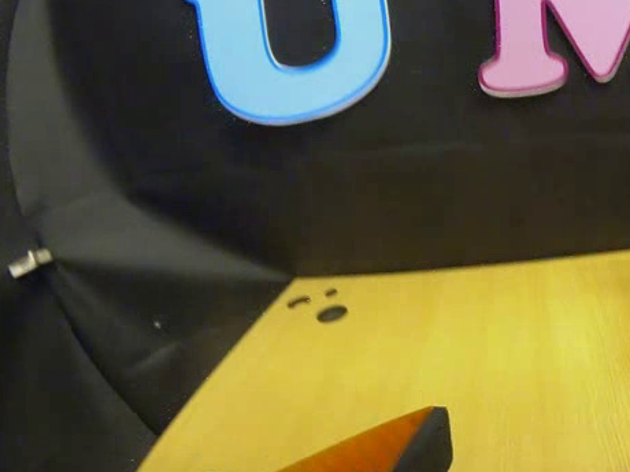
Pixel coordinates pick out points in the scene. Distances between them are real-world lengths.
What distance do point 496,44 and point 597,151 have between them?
0.222 meters

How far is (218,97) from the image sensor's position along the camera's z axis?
63.3 cm

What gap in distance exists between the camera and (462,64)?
49.8 centimetres

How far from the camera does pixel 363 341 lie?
0.608 meters

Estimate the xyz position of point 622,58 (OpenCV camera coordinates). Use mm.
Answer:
(364, -268, 412)

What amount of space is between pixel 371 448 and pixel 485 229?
56.5 centimetres

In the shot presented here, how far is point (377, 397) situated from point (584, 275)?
369mm

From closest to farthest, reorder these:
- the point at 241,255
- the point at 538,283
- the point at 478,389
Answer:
1. the point at 478,389
2. the point at 538,283
3. the point at 241,255

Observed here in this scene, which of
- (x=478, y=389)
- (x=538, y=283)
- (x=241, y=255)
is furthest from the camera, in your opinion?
(x=241, y=255)

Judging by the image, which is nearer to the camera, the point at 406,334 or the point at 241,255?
the point at 406,334

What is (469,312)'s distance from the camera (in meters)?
0.583

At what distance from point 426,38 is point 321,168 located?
10.21 inches

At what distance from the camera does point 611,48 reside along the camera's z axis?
0.408 metres

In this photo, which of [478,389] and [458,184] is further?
[458,184]

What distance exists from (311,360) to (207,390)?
172 millimetres

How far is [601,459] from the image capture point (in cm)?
27.8

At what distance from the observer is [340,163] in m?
0.638

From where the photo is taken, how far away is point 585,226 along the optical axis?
55.8 centimetres

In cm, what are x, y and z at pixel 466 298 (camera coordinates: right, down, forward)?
(22.0, 10.8, 61.6)

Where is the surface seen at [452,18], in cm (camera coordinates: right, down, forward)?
(14.4, -31.0, 47.1)

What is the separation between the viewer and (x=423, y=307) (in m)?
0.636

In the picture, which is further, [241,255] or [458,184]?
[241,255]

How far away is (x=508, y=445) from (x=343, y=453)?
31.9 cm
